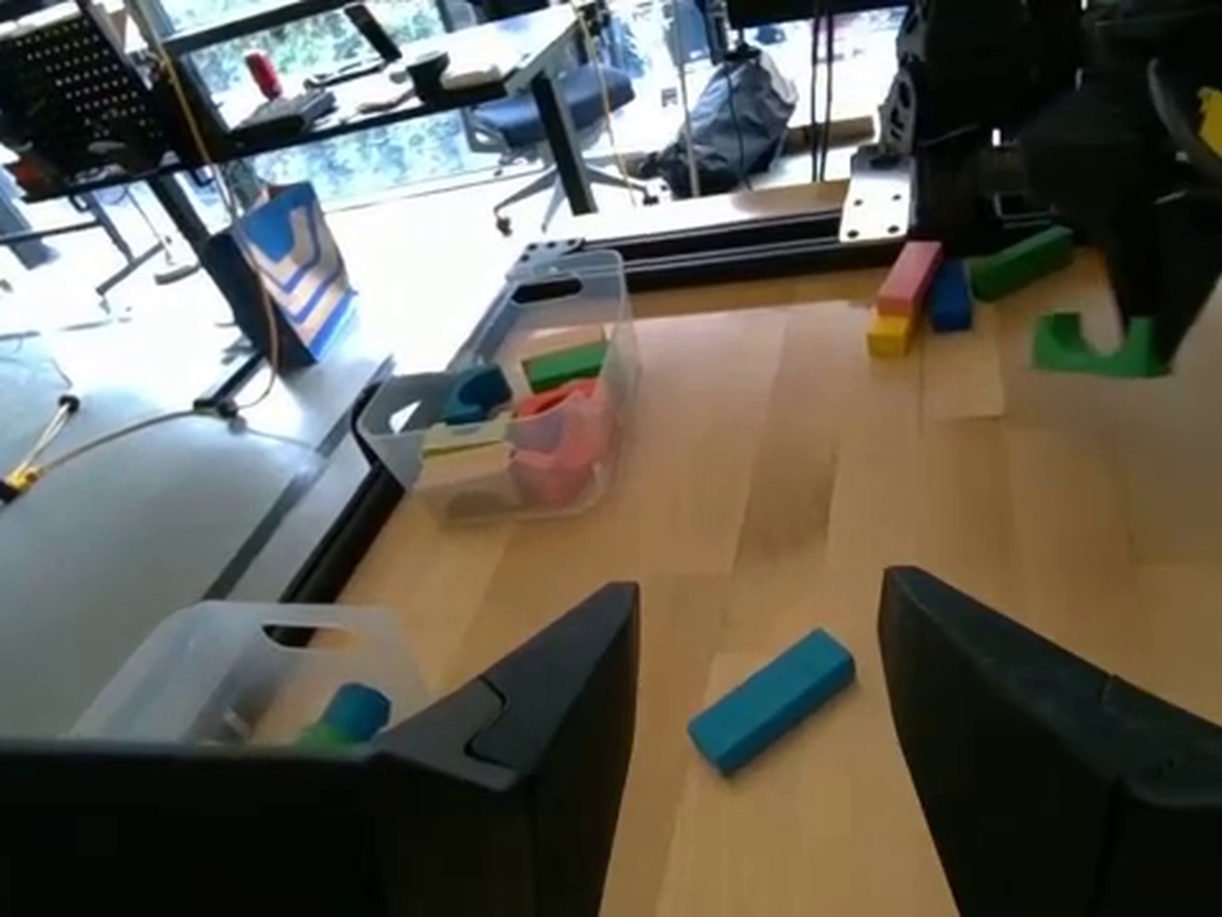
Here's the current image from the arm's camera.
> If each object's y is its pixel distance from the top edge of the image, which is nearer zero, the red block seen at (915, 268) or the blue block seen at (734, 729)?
the red block
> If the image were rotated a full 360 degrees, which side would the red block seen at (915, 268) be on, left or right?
right
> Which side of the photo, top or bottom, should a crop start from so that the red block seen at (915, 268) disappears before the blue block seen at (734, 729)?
top
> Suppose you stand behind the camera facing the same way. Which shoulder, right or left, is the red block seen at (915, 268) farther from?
left
